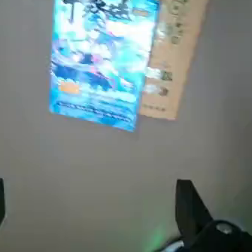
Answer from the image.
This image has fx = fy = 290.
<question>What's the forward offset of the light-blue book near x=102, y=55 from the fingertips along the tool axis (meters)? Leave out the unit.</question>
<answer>0.282</answer>
